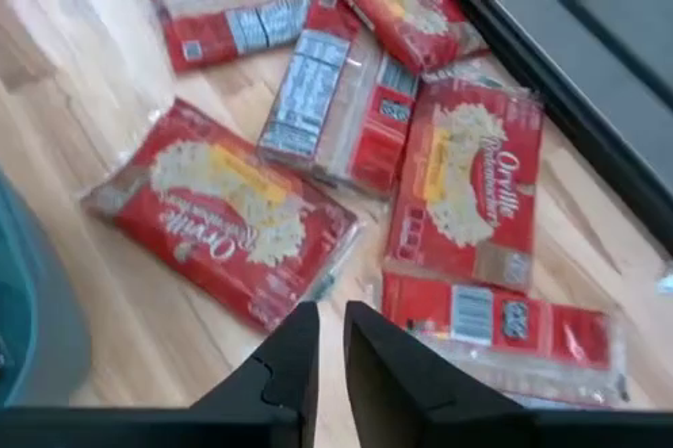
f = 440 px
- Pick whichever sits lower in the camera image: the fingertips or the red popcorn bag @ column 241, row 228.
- the fingertips
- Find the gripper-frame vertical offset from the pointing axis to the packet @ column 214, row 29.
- 9.5 cm up
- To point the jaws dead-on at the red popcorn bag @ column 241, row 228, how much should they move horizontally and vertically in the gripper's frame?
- 4.3 cm to the left, then 3.6 cm down
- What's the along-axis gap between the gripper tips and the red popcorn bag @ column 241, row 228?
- about 18.4 cm
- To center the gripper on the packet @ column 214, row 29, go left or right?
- left
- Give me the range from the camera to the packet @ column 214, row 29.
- about 34.6 cm
